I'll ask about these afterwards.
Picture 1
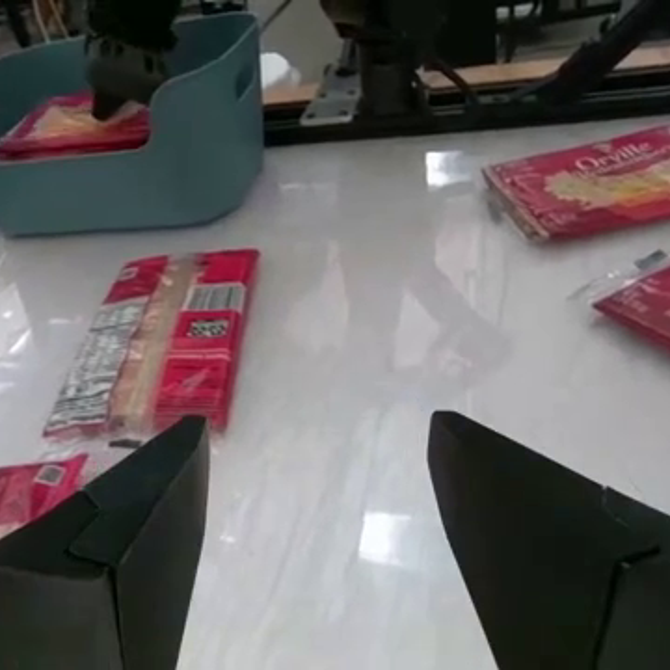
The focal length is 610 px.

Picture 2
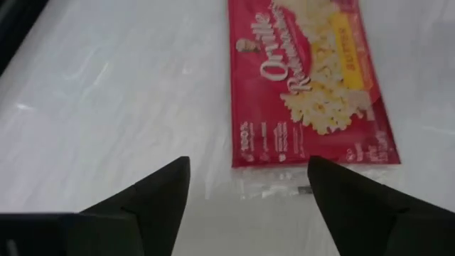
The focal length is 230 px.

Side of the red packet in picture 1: left.
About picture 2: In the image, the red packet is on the right.
